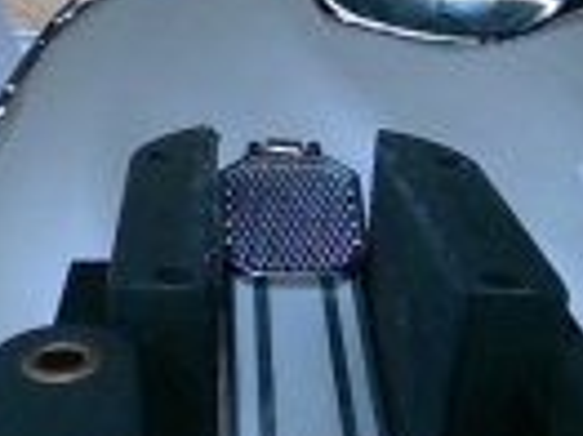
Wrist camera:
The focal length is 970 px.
### Where along the depth axis is the surface at (x=540, y=33), counting from the camera (meters)?
0.133

### Does the surface at (x=465, y=220) lie farther from the camera than the surface at (x=411, y=24)? Return a boolean.
False

### What's the camera depth reading for the surface at (x=562, y=375) (meters)?
0.073

### Determine the additional camera distance of the surface at (x=558, y=6) over the surface at (x=287, y=242). I need it in meters.
0.028

### If you stretched a string from the surface at (x=540, y=33) straight to the surface at (x=562, y=375), how long would it be (meters)?
0.072

### what is distance of the surface at (x=318, y=402) to the camera
I need it in meters.
0.087

### What's the distance between the surface at (x=558, y=6) and the surface at (x=287, y=242) (meters)?
0.056

